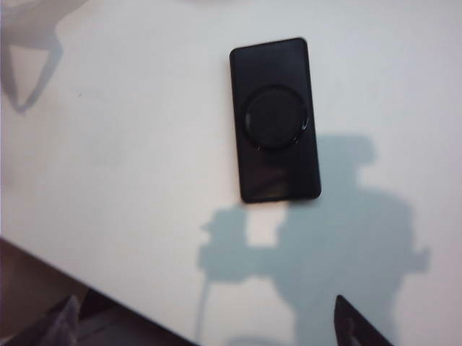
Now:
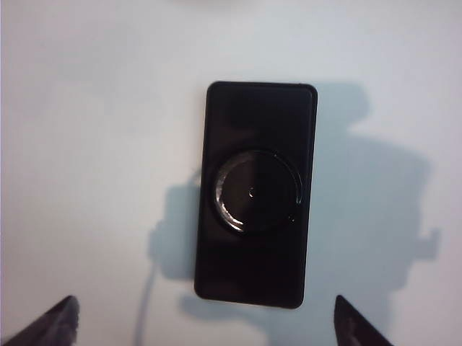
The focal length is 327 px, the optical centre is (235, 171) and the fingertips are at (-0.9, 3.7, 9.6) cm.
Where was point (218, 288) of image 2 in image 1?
[257, 191]
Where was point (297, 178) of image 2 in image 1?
[300, 101]
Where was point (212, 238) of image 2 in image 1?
[248, 157]
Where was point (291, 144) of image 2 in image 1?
[294, 79]
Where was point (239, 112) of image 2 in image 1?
[253, 65]
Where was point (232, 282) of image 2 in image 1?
[266, 185]
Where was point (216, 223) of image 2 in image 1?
[250, 145]
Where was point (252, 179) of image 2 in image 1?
[270, 109]
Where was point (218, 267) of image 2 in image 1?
[255, 176]
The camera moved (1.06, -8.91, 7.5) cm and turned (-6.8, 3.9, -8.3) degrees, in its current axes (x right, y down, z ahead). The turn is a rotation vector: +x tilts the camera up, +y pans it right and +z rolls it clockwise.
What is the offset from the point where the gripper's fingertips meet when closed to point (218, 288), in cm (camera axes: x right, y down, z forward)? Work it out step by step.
Match in image 1: (257, 191)
Lens distortion: small
Without the rotation = (257, 191) rotated by (6.8, -3.9, 8.3) degrees = (234, 154)
Shift in y = 154 - 288 = -134 px
Pixels from centre = 154 - 171 = -17 px
Depth = (focal length * move down - pixels from centre * move ahead) / shift = (327 * (-8.91) - (-17) * 7.5) / (-134) = (-2913.57 - (-127.5)) / (-134) = -2786.07 / (-134) = 20.8 cm
Right of the camera = (x - centre x) * depth / focal length = (218 - 235) * 20.8 / 327 = -1.1 cm
Down from the camera = (y - centre y) * depth / focal length = (288 - 171) * 20.8 / 327 = 7.4 cm
Offset = (right, down, depth) - fingertips = (-1.1, 7.4, 20.8) - (-0.9, 3.7, 9.6) = (-0.2, 3.7, 11.2) cm
If I closed now, would that point be between the fingertips? no
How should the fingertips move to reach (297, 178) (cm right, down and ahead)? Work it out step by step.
Match in image 1: (300, 101)
Lens distortion: small
Without the rotation = (300, 101) rotated by (6.8, -3.9, 8.3) degrees = (291, 69)
Shift in y = 69 - 178 = -109 px
Pixels from centre = 69 - 171 = -102 px
Depth = (focal length * move down - pixels from centre * move ahead) / shift = (327 * (-8.91) - (-102) * 7.5) / (-109) = (-2913.57 - (-765)) / (-109) = -2148.57 / (-109) = 19.7 cm
Right of the camera = (x - centre x) * depth / focal length = (297 - 235) * 19.7 / 327 = 3.7 cm
Down from the camera = (y - centre y) * depth / focal length = (178 - 171) * 19.7 / 327 = 0.4 cm
Offset = (right, down, depth) - fingertips = (3.7, 0.4, 19.7) - (-0.9, 3.7, 9.6) = (4.6, -3.3, 10.1) cm
If I closed now, would that point be between the fingertips? no
